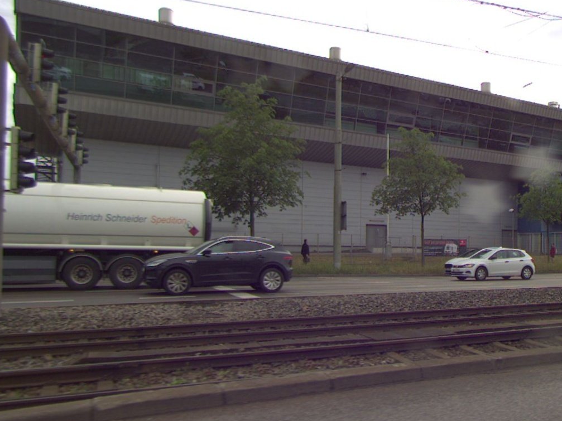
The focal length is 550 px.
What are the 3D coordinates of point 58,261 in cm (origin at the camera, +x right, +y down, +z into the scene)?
(-679, 156, 1873)

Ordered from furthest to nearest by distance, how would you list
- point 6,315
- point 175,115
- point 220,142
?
point 175,115 → point 220,142 → point 6,315

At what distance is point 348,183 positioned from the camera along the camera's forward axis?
5141cm

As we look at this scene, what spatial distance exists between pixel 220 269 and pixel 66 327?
6.19 metres

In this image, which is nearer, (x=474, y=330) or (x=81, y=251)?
(x=474, y=330)

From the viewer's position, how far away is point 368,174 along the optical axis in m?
52.1

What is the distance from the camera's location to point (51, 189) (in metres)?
19.1

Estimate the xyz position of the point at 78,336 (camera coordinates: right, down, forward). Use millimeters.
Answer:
(-3385, 2091, 10106)

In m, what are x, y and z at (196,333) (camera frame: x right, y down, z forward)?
(-1.50, 2.17, 10.45)

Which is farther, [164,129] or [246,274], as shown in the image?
[164,129]

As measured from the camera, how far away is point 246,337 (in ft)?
30.6

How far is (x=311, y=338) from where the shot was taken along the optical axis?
8.72m

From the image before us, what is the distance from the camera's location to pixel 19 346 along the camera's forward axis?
8.63m

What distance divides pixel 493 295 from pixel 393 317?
3.72 meters

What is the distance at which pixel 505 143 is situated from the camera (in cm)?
5356

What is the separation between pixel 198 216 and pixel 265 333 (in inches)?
424

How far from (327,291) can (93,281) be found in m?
7.90

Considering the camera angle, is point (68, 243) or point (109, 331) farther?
point (68, 243)

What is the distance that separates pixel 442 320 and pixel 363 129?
124 ft

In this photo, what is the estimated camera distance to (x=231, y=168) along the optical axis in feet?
96.5

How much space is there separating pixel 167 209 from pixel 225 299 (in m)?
7.51

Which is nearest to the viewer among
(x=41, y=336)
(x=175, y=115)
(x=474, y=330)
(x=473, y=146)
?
(x=474, y=330)

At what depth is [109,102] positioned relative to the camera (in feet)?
131
